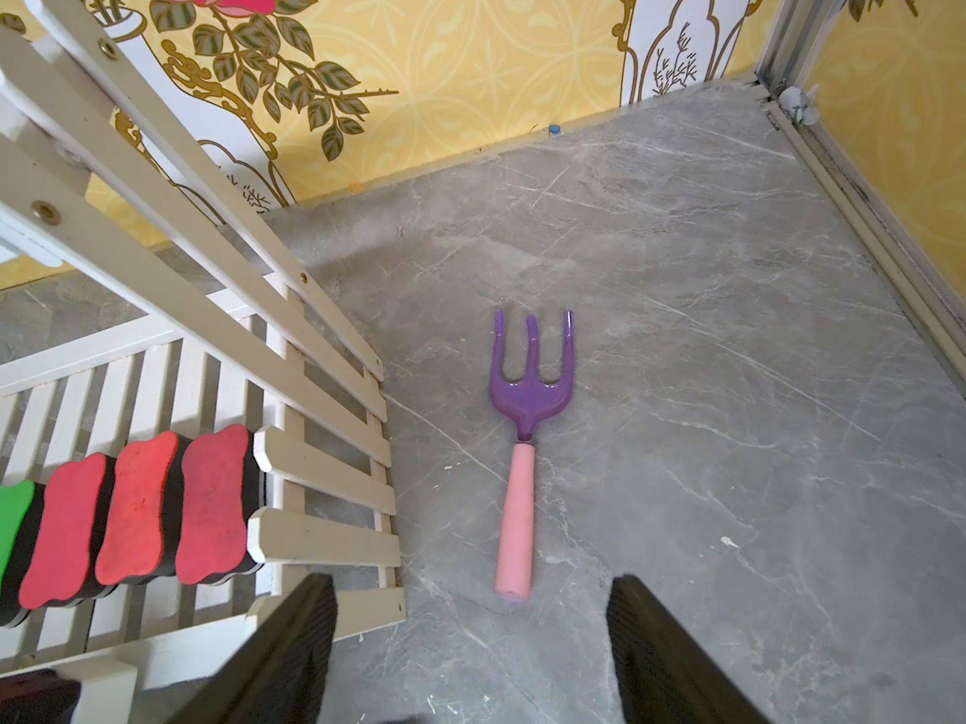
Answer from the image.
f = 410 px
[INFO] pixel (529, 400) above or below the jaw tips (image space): above
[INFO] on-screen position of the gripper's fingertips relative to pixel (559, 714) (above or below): above
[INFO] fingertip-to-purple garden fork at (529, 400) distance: 256 mm
